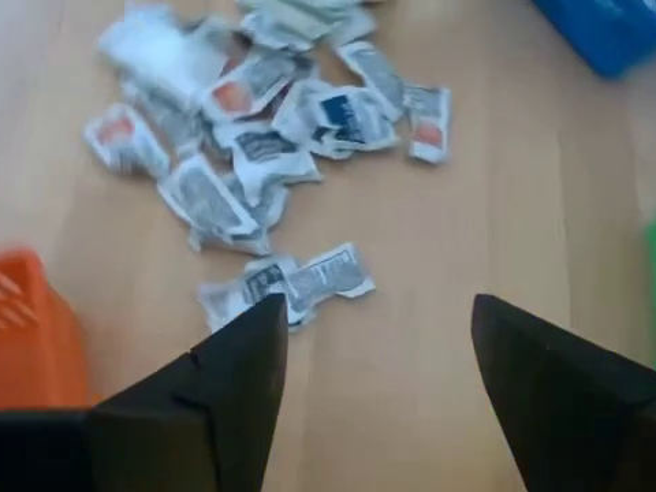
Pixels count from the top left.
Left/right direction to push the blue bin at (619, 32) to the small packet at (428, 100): left.
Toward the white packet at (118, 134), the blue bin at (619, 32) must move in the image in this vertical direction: down.
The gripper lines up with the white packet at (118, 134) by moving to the left.
